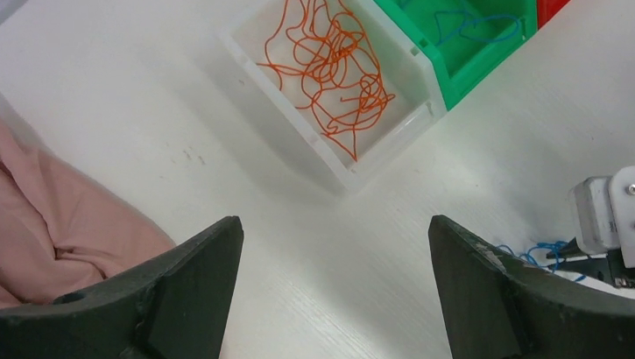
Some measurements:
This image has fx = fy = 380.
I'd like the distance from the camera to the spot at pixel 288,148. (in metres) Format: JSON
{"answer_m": 0.384}
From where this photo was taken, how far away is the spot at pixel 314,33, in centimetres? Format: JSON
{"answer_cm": 37.7}
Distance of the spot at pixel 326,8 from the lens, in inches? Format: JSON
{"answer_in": 14.1}
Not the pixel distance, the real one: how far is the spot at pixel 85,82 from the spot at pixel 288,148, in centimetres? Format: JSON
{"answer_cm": 22.2}
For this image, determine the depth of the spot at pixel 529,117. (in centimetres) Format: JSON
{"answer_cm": 37.4}
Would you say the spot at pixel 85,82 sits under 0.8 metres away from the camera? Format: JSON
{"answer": true}
